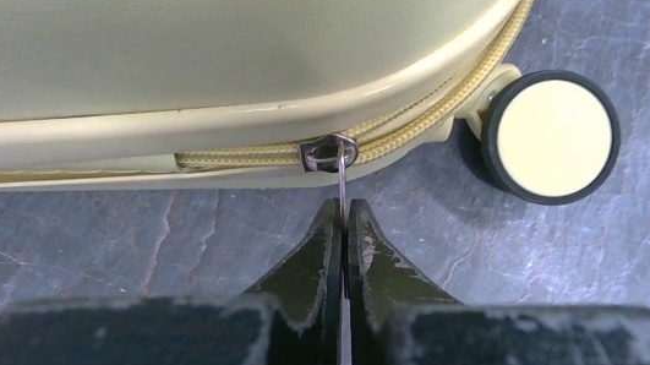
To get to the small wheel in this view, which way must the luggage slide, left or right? right
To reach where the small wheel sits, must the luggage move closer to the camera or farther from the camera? farther
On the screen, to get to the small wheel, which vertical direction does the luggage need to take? down
